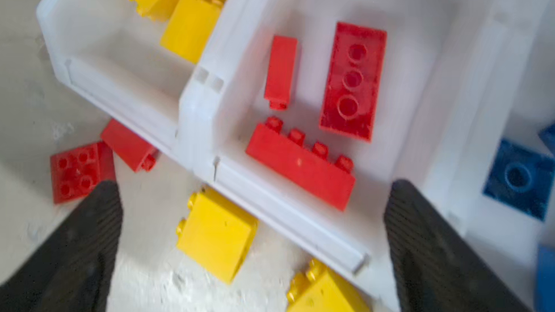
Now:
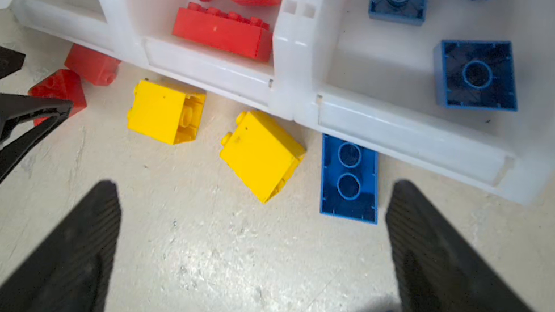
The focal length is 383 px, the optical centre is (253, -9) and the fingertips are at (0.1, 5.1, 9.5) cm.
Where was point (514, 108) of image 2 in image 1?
out of view
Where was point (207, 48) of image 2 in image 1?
[284, 181]
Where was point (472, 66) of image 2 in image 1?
out of view
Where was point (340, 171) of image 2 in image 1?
out of view
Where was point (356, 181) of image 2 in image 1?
out of view
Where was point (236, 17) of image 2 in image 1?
[324, 153]
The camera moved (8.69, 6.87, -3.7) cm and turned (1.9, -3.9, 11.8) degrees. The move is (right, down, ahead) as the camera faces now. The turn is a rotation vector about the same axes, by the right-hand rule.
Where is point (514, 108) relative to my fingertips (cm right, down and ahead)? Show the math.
In image 1: out of view, so can't triangulate
Depth ~ 18.5 cm
Right of the camera ~ 12.6 cm
Down from the camera ~ 5.3 cm
Offset = (right, down, depth) - fingertips = (12.6, 5.3, 18.5) - (0.1, 5.1, 9.5) = (12.5, 0.2, 9.0) cm
Would the fingertips close on that exact spot? no
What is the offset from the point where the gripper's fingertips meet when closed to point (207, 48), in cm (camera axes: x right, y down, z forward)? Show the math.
In image 1: (284, 181)
Lens distortion: small
Corrected for the turn = (284, 181) rotated by (-1.9, 3.9, -11.8) degrees = (352, 186)
Disparity in x = 352 - 207 = 145 px
Pixels from centre = 352 - 253 = 99 px
Depth = (focal length * move right - pixels from centre * move ahead) / disparity = (383 * 8.69 - 99 * (-3.7)) / 145 = (3328.27 - (-366.3)) / 145 = 3694.57 / 145 = 25.5 cm
Right of the camera ~ -3.1 cm
Down from the camera ~ 3.5 cm
Offset = (right, down, depth) - fingertips = (-3.1, 3.5, 25.5) - (0.1, 5.1, 9.5) = (-3.2, -1.6, 16.0) cm
Would the fingertips close on that exact spot? no
